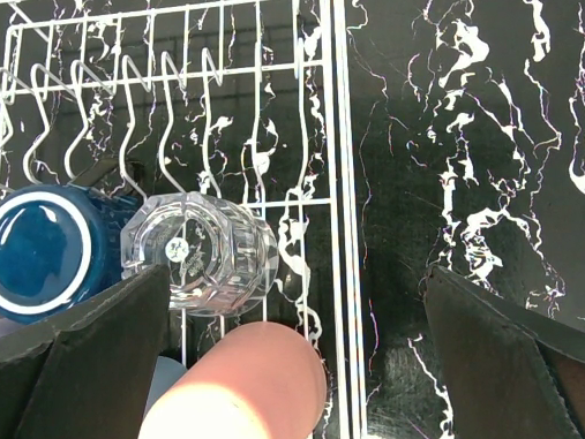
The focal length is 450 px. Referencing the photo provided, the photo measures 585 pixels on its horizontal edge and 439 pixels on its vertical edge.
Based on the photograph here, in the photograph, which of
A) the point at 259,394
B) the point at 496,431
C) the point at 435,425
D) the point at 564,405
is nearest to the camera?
the point at 564,405

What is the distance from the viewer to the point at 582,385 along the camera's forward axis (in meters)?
0.065

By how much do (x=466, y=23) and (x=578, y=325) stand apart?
0.242 m

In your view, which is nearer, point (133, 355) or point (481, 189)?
point (133, 355)

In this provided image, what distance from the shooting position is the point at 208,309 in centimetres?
26.3

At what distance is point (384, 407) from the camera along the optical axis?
31.8cm

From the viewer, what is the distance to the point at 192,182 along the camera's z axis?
0.368 metres

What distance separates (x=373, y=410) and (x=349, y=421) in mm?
19

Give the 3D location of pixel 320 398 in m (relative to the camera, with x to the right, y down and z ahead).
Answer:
(0.017, 0.111, 0.280)

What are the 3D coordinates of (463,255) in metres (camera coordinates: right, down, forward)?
(0.124, 0.026, 0.327)

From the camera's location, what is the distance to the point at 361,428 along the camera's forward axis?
31.8cm

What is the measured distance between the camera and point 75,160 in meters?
0.387

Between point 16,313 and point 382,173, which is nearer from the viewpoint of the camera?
point 16,313

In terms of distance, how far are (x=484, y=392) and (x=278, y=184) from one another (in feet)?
0.884

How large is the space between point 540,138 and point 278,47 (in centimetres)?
21.8

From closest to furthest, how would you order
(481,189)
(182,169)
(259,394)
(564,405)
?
(564,405), (259,394), (481,189), (182,169)

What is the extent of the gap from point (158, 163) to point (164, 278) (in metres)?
0.244

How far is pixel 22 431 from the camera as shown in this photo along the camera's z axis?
0.073 m

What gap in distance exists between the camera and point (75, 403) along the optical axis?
90 millimetres

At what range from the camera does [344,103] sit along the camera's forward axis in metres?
0.359

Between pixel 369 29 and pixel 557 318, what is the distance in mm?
262

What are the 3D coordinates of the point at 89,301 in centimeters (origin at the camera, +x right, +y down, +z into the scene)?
(-5.0, 2.0, 11.1)

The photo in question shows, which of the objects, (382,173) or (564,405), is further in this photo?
(382,173)
